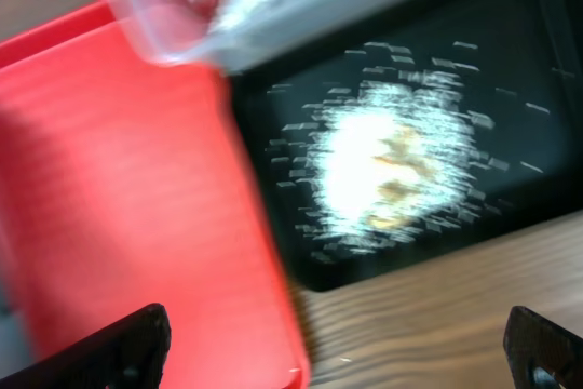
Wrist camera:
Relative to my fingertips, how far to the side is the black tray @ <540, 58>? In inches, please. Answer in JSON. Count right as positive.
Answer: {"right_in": 6.0}
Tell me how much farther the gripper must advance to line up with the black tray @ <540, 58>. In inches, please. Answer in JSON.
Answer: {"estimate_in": 8.4}
